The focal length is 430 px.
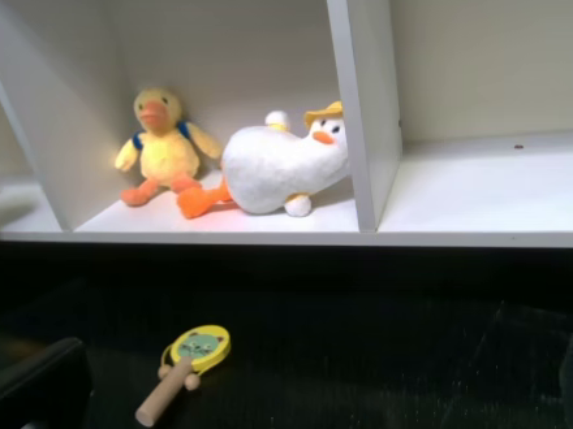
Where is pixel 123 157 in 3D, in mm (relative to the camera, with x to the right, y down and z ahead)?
(-186, -64, 488)

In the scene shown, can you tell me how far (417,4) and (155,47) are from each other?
11.32 inches

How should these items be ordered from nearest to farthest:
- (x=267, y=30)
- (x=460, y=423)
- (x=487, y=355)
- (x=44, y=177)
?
1. (x=460, y=423)
2. (x=487, y=355)
3. (x=44, y=177)
4. (x=267, y=30)

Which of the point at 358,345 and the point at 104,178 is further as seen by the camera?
the point at 104,178

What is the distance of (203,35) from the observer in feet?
1.53

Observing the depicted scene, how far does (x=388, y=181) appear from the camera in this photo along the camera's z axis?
371 mm

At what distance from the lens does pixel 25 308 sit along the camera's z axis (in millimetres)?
494

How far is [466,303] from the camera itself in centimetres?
35.1

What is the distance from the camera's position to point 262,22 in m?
0.44

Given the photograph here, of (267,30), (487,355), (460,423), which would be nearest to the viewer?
(460,423)

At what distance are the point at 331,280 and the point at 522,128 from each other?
0.25m

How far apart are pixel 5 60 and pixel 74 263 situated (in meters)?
0.28

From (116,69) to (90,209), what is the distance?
0.556 feet

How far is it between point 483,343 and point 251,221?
20.7 cm

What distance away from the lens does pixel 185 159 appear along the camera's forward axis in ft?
1.58

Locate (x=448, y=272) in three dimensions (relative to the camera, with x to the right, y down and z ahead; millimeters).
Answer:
(151, 54, 392)

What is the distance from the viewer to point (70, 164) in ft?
1.45

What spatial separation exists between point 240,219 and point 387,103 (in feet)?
0.55

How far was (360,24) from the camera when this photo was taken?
0.28 m

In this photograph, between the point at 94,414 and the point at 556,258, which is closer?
the point at 94,414

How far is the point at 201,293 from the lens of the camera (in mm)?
446

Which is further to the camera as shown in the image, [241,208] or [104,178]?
[104,178]

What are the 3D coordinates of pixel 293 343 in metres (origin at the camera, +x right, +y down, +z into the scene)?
(0.006, 0.107, 0.350)
